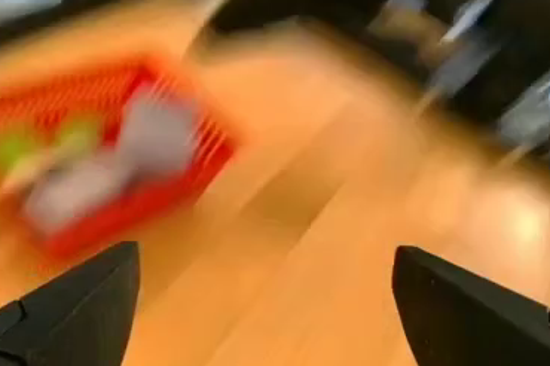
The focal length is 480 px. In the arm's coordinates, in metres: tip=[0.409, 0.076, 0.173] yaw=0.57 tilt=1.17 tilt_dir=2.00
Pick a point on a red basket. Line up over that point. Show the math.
Red basket: pixel (89, 168)
Where the gripper would land: below the picture
Offset right in the picture ~ -0.051 m
Offset up in the picture ~ 0.143 m
Picture right, in the arm's axes = (cos(yaw), sin(yaw)) = (cos(0.57), sin(0.57)) = (0.842, 0.540)
Picture up, in the arm's axes = (-sin(yaw), cos(yaw)) = (-0.540, 0.842)
Move = offset right * picture right + offset up * picture up = -0.051 * (0.842, 0.540) + 0.143 * (-0.540, 0.842) = (-0.120, 0.093) m
New position = tip + move = (0.409, 0.076) + (-0.120, 0.093) = (0.289, 0.169) m
Distance to move = sqrt((-0.120)**2 + 0.093**2) = 0.152 m
Lined up before the move (within 0.02 m)? 0.152 >= 0.02, so no
